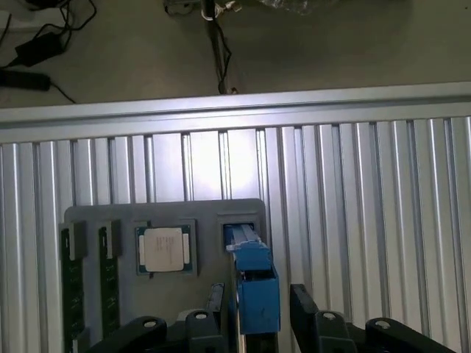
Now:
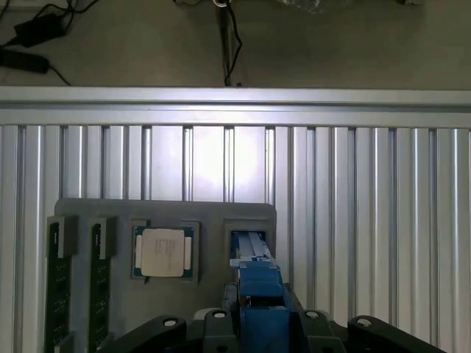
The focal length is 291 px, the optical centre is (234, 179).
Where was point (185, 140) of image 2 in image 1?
[184, 146]
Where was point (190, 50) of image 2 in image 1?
[185, 59]
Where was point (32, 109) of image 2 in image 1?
[41, 126]
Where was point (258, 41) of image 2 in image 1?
[251, 46]
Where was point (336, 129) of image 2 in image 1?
[321, 126]
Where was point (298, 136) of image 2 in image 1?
[286, 135]
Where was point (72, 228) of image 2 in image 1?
[83, 231]
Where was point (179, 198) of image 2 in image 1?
[182, 199]
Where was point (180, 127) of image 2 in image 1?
[178, 134]
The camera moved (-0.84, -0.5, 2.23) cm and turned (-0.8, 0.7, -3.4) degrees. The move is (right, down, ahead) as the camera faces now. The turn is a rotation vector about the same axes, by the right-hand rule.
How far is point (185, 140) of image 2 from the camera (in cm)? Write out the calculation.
Match in image 1: (184, 146)
Lens distortion: small
With the camera's turn undone = (184, 146) rotated by (0.8, -0.7, 3.4) degrees = (182, 139)
Disparity in x = 182 − 185 = -3 px, too small to triangulate
Depth ≈ 28.1 cm
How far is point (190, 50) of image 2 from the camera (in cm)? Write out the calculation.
Match in image 1: (185, 59)
Lens distortion: small
With the camera's turn undone = (185, 59) rotated by (0.8, -0.7, 3.4) degrees = (188, 51)
Disparity in x = 188 − 190 = -2 px, too small to triangulate
Depth ≈ 113.1 cm
